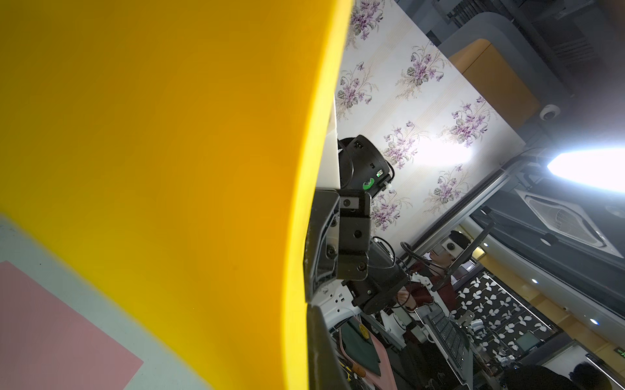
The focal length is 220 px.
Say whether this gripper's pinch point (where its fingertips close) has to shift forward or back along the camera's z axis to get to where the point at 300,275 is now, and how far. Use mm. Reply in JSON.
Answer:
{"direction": "back", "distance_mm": 24}

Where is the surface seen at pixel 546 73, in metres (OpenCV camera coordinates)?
(1.848, -0.867, 1.700)

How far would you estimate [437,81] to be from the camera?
66.5cm

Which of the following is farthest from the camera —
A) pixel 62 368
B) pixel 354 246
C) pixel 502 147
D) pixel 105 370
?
pixel 502 147

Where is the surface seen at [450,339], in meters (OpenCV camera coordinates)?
(0.421, 0.411, 0.649)

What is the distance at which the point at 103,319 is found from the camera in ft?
1.405

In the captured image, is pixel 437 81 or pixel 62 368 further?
pixel 437 81

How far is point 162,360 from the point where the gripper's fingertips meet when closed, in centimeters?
54.2

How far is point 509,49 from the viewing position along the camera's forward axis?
5.640 ft

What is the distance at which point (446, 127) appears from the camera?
69.0cm

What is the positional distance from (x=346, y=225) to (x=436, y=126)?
26.01 inches

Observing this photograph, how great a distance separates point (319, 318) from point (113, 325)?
56.4cm

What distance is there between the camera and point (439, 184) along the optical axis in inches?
28.68

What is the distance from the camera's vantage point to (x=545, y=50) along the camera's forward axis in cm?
170.1

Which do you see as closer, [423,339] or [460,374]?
[460,374]

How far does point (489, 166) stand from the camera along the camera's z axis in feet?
2.295

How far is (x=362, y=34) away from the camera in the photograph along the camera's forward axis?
2.154ft

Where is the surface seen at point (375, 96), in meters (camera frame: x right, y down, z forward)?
(0.210, -0.283, 0.691)

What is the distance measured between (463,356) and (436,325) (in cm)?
13.3

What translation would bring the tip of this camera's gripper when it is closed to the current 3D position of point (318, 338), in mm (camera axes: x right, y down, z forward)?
(3, -4, -21)

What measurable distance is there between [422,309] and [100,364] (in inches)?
30.13

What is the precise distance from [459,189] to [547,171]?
0.202m

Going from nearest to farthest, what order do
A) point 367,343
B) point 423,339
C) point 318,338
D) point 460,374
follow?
point 318,338, point 460,374, point 423,339, point 367,343

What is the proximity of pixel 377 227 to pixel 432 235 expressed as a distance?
0.591 feet

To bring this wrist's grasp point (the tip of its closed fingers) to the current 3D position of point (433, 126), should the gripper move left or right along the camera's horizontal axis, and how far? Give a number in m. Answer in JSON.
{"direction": "right", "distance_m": 0.395}

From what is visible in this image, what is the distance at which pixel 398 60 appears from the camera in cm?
66.3
